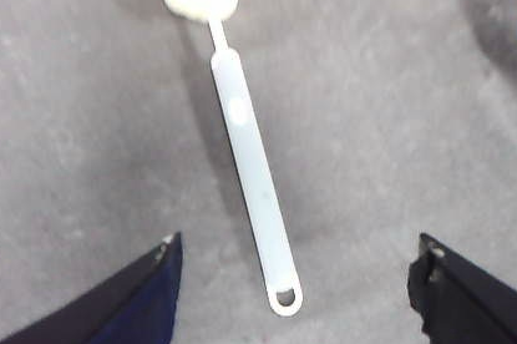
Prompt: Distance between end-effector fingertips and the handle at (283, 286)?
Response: 20.3 centimeters

